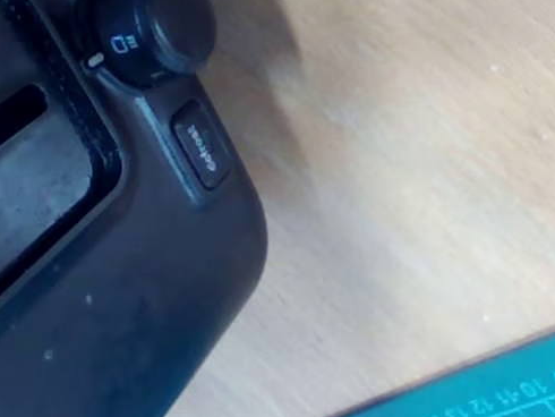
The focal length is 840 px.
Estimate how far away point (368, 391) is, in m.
0.404
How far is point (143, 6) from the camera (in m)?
0.245
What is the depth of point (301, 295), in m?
0.390
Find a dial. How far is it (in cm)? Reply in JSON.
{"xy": [154, 25], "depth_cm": 24.8}
